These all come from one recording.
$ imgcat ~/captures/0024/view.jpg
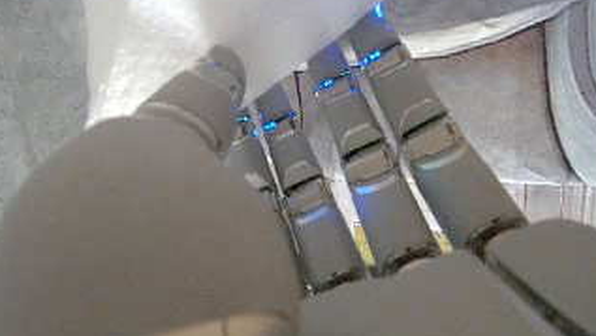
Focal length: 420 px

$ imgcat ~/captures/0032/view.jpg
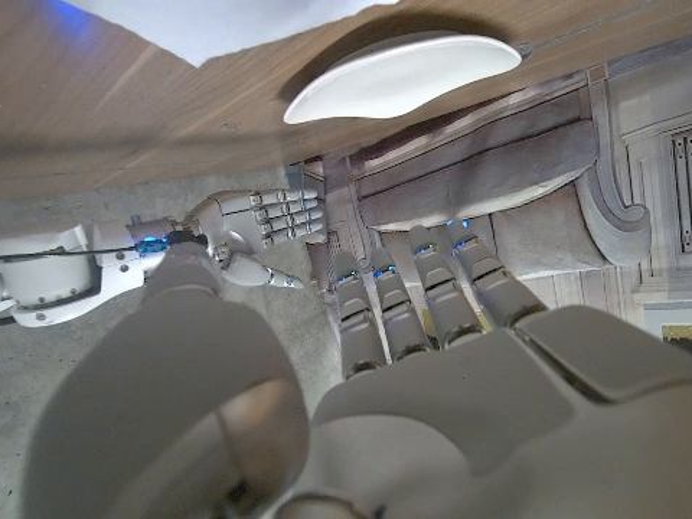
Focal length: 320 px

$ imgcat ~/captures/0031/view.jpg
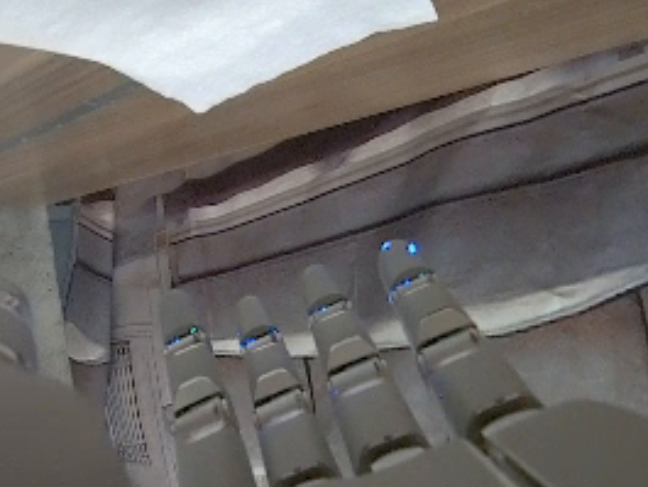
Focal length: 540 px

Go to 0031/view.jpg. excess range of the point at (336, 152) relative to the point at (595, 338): 6 inches
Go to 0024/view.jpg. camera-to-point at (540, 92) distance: 18 inches
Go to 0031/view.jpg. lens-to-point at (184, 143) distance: 23 inches
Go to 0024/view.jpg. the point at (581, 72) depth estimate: 17 inches
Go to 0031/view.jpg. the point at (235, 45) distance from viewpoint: 12 inches
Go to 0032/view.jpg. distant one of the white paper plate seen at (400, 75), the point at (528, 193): The point at (528, 193)
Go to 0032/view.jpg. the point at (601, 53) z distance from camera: 18 inches
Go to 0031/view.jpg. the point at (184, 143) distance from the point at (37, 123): 7 inches
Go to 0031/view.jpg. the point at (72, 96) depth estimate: 15 inches
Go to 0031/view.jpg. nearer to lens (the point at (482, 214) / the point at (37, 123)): The point at (37, 123)
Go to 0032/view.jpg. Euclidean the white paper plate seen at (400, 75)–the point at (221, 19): 7 inches
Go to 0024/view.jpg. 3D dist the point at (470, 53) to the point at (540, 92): 3 inches
